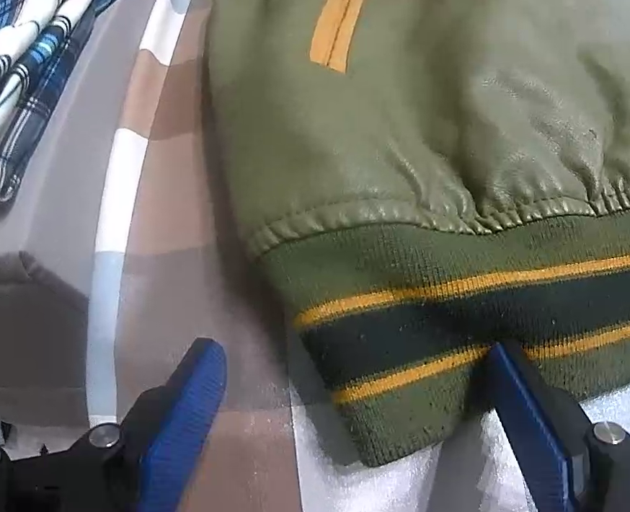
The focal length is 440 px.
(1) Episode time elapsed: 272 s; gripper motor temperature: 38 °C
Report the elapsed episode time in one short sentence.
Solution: The elapsed episode time is 272 s.
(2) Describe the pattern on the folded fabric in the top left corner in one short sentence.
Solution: It has a plaid pattern in dark blue, white and lighter blue.
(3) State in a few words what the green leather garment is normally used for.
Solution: Wearing over the upper body
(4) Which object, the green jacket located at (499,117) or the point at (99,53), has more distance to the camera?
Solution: Comparing the point at (99,53) and the green jacket located at (499,117), the more distant object is the point at (99,53).
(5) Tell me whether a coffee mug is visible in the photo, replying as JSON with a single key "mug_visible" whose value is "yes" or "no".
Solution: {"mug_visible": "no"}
